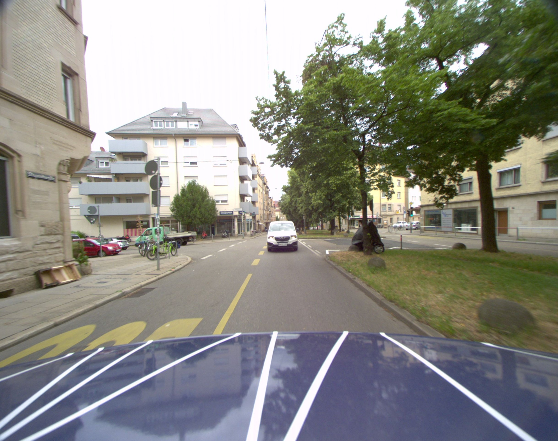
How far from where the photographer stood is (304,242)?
60.1 feet

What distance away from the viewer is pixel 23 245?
16.9 feet

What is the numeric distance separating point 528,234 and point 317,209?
1658 centimetres

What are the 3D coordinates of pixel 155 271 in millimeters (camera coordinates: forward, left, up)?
(7509, 4530, -1857)

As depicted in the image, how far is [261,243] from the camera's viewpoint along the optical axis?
60.6 ft

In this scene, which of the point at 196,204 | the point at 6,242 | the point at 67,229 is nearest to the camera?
the point at 6,242

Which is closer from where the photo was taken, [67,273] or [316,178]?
[67,273]

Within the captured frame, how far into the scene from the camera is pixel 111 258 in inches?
564

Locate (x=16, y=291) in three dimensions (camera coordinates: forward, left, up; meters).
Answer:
(4.88, 6.35, -1.72)

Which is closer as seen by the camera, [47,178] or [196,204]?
[47,178]

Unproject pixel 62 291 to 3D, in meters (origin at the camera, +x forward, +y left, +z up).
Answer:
(5.54, 5.92, -1.94)

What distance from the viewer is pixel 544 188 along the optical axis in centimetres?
1505

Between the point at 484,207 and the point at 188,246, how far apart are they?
22.1 metres

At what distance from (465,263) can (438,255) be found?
2.08 m

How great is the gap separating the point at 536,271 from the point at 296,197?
82.3 feet

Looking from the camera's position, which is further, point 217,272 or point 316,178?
point 316,178

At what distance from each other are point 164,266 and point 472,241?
20477mm

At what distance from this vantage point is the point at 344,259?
27.5 feet

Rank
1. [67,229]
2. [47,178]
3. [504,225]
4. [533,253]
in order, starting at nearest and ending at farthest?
[47,178], [67,229], [533,253], [504,225]

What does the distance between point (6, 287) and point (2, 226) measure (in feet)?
4.76

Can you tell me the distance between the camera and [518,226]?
652 inches

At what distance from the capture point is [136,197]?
29.9m

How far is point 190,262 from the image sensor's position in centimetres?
1018
